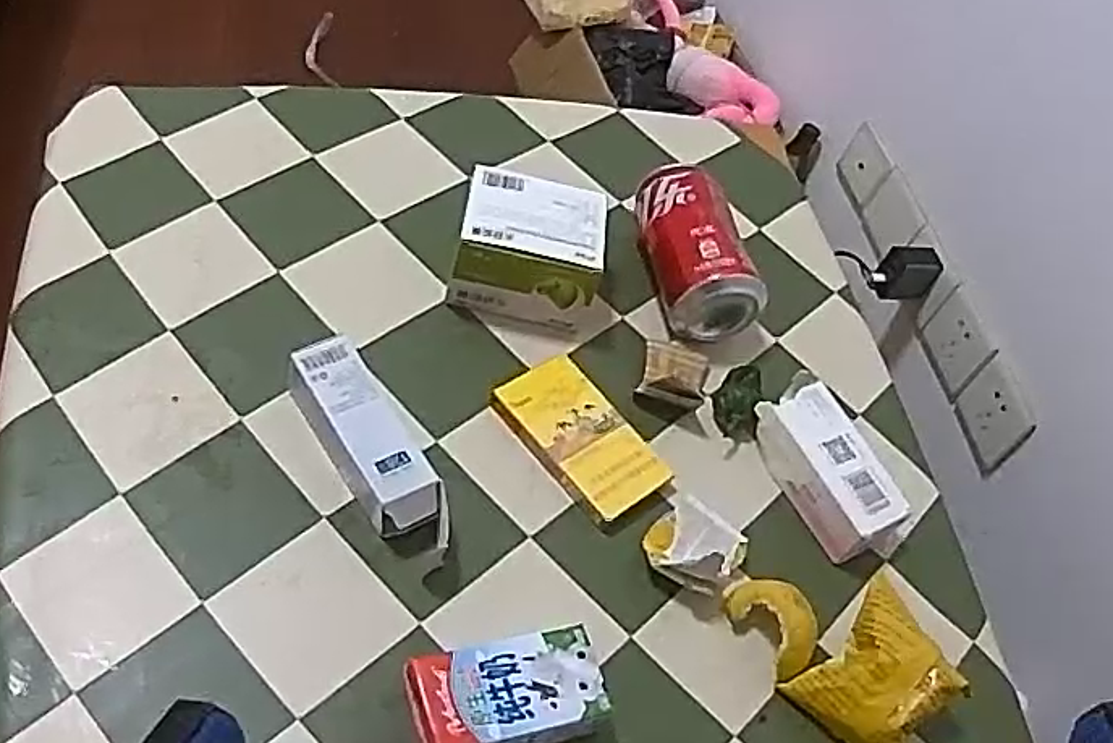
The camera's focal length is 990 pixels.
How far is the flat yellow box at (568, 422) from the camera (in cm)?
56.0
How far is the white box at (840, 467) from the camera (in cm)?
60.2
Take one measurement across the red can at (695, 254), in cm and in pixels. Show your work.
Real span ≈ 12.0 cm
Endpoints: (663, 169), (728, 338)
Span in pixels = sqrt((728 - 663)^2 + (338 - 169)^2) = 181 px
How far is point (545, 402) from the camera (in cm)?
55.4
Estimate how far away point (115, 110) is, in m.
0.591
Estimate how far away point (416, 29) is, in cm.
143.4
